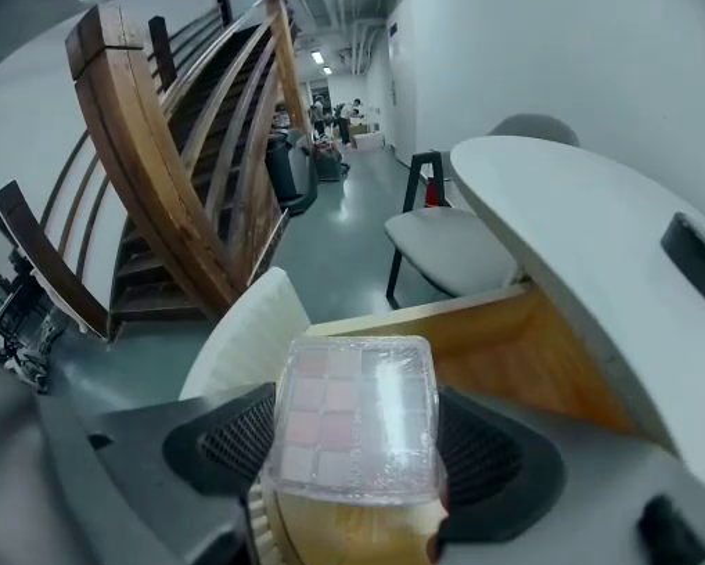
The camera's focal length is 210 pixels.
| Euclidean the surface at (x=302, y=198)–the surface at (x=202, y=377) | 193.6cm |
| further back: the surface at (x=288, y=461) or the surface at (x=456, y=272) | the surface at (x=456, y=272) |
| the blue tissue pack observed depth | not visible |
